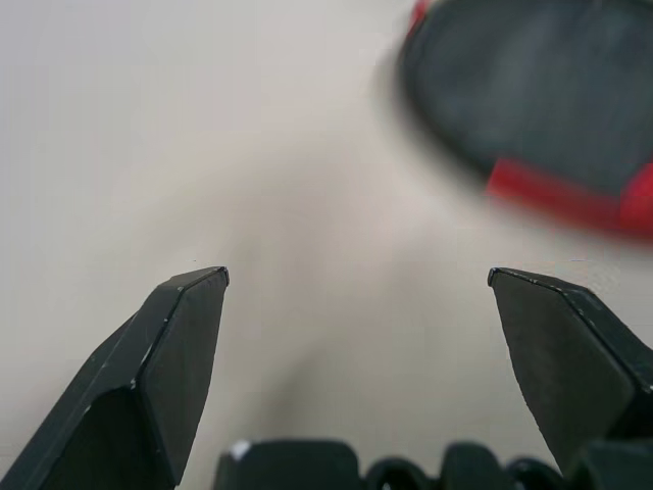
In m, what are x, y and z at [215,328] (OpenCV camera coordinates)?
(-0.025, 0.019, 0.094)

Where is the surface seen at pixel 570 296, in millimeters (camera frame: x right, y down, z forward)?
(45, 9, 74)

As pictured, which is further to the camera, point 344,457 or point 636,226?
point 636,226

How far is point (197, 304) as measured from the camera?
7.9cm

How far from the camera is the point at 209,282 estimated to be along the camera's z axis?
0.291 feet

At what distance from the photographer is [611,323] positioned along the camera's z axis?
2.66 inches

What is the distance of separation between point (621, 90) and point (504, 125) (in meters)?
0.073

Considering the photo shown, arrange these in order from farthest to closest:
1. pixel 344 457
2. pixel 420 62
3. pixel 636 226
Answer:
1. pixel 420 62
2. pixel 636 226
3. pixel 344 457

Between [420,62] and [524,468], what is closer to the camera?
[524,468]

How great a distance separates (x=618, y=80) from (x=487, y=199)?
0.376 ft

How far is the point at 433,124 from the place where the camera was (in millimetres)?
220

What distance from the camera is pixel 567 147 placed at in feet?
0.668

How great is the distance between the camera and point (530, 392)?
84mm

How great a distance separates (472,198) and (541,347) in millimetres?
130

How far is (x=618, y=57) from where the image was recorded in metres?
0.233

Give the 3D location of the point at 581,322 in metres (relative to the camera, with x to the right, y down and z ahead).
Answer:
(0.044, 0.013, 0.069)

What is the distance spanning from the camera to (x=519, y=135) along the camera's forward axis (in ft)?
0.686

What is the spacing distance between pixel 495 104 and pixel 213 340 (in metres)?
0.203

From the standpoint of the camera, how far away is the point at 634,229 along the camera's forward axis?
0.582 ft

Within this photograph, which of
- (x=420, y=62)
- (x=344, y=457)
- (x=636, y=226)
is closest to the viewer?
(x=344, y=457)

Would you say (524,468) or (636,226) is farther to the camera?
(636,226)
